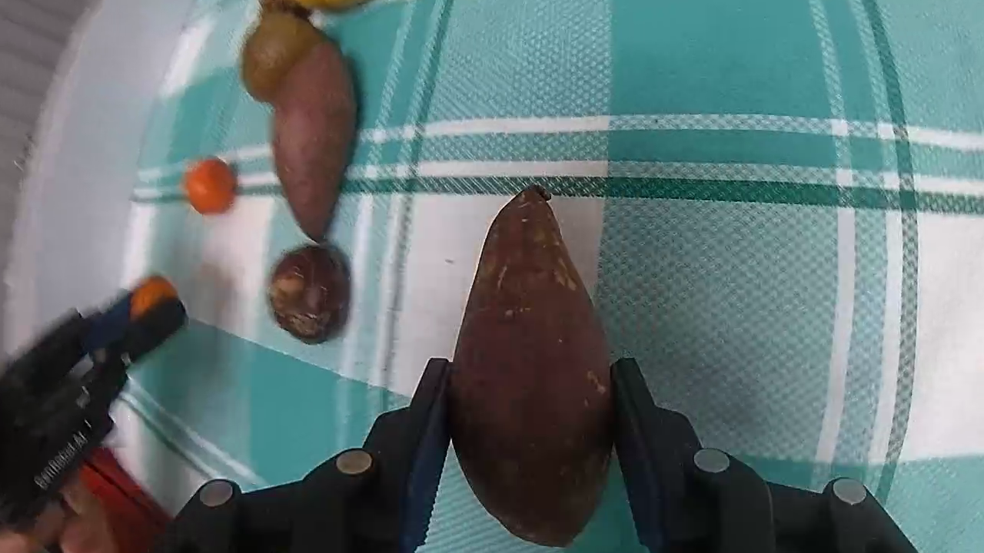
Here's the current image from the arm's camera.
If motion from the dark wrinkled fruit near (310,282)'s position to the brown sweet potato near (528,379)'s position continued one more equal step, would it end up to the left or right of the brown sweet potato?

right

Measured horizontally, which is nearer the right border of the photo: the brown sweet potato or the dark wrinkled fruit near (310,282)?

the brown sweet potato

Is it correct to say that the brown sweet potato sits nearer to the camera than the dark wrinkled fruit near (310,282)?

yes

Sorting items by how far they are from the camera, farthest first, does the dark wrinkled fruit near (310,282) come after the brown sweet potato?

no

